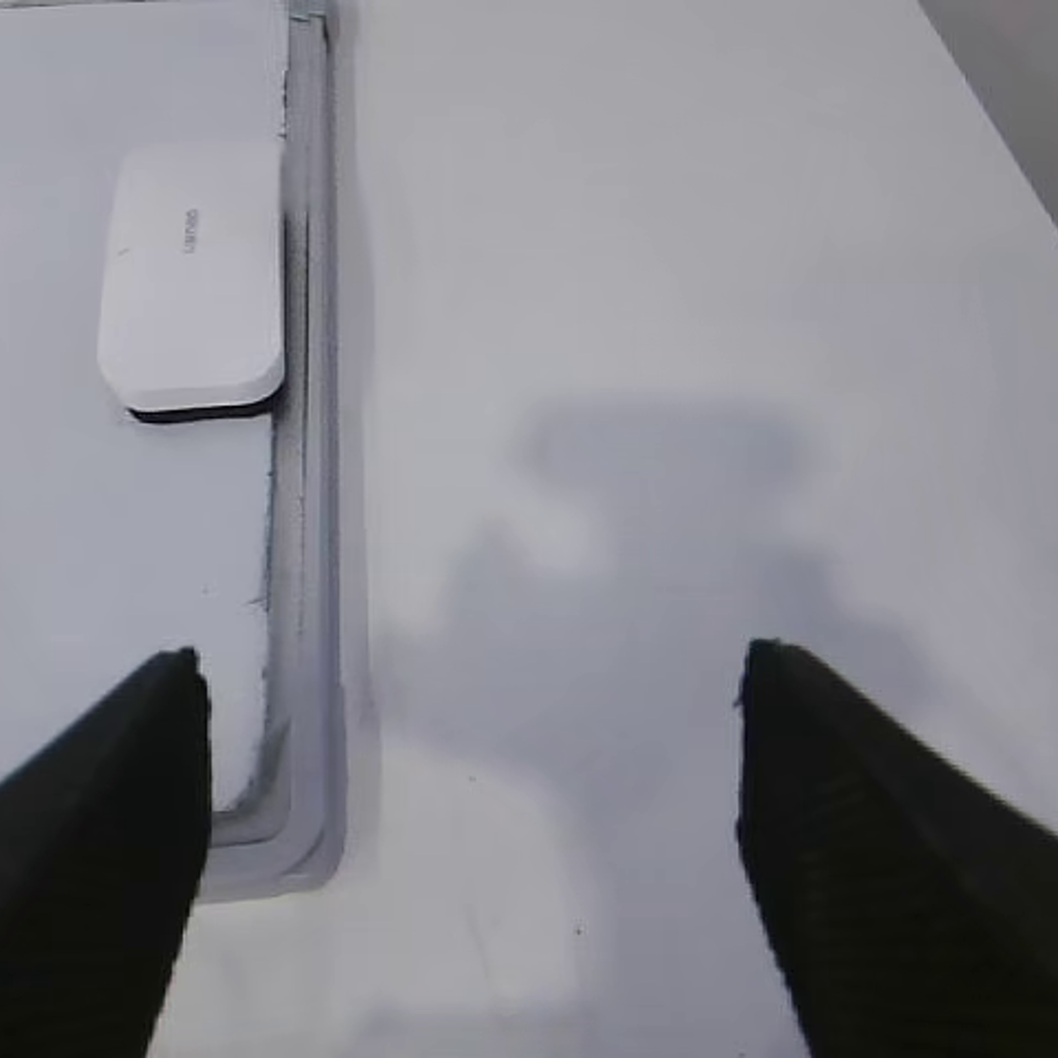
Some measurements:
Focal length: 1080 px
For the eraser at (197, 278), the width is 2.4in.
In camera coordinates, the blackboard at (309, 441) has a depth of 14.7in.
